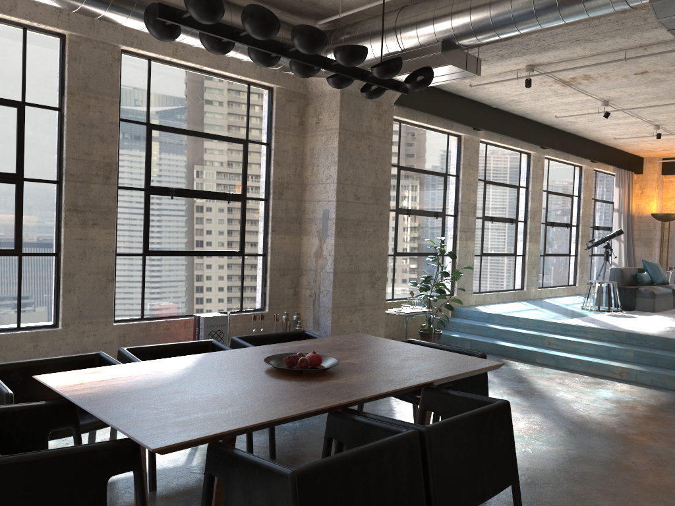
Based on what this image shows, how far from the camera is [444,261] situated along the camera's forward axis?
9.08 m

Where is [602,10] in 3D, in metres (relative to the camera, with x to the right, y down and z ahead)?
(1.87, -1.71, 4.12)

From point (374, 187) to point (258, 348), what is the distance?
3.47 m

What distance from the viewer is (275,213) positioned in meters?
6.63

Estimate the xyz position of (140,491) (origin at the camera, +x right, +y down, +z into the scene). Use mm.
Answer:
(-787, 954, 2339)

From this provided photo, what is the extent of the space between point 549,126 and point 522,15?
264 inches

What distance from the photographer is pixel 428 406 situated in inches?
128

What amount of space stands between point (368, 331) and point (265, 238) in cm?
165

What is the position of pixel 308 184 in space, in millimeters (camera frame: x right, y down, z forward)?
(-335, -796, 6821)

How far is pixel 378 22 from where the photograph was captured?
5385 millimetres

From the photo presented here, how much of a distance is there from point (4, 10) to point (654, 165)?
45.3 feet

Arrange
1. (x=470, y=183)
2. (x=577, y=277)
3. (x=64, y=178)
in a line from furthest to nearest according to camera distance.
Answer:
(x=577, y=277) > (x=470, y=183) > (x=64, y=178)

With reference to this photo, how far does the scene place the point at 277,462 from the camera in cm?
390

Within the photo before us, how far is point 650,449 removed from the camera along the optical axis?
4422mm

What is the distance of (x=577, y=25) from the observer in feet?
15.7

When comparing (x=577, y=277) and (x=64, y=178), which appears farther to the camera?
(x=577, y=277)

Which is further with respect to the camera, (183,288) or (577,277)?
(577,277)

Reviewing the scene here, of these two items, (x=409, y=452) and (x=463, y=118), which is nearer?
(x=409, y=452)

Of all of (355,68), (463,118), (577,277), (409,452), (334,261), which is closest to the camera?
(409,452)

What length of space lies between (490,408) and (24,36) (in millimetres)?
4614

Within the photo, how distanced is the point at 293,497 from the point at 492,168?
872 cm

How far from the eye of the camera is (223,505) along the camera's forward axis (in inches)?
102

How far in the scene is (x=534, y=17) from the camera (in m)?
4.39
